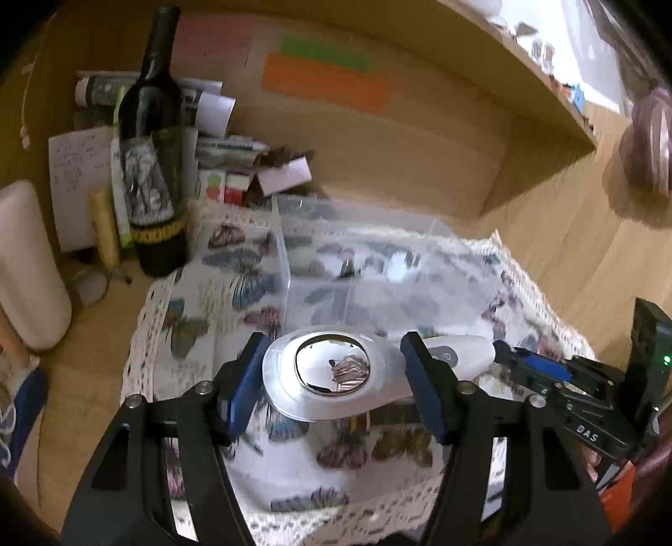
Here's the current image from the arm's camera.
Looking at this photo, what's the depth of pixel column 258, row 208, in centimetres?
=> about 33.1 cm
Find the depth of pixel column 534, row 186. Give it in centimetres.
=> about 39.1 cm
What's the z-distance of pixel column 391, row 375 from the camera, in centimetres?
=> about 10.2 cm
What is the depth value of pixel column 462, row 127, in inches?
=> about 15.8 in
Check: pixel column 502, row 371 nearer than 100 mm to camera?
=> no
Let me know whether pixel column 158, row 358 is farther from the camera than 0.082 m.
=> yes
